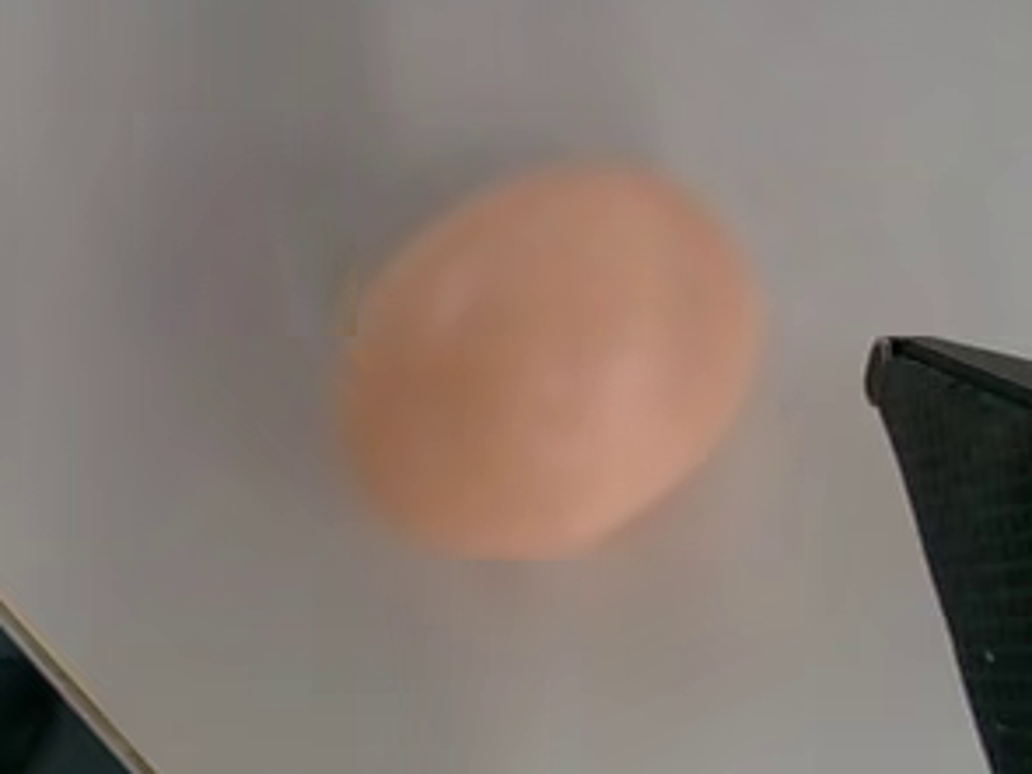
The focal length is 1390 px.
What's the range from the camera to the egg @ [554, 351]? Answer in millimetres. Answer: 157mm
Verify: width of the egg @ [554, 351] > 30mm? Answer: Yes
